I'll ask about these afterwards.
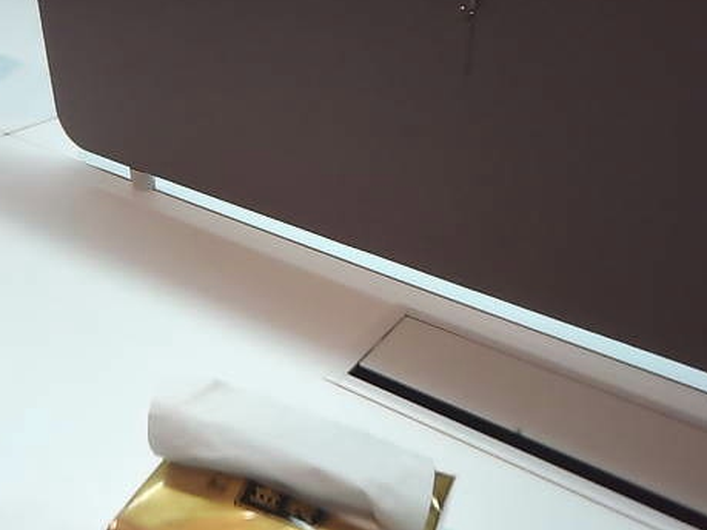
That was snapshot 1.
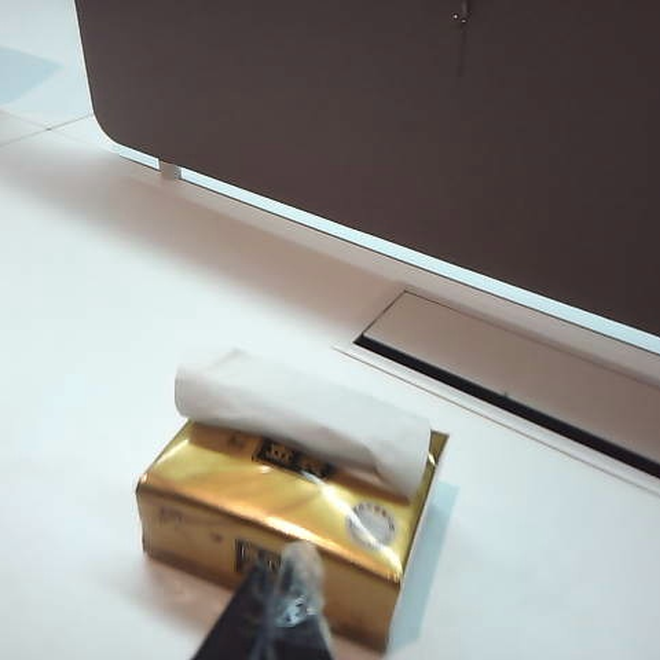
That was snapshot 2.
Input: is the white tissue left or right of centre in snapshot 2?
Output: Left.
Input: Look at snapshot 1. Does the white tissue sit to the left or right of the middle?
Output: Left.
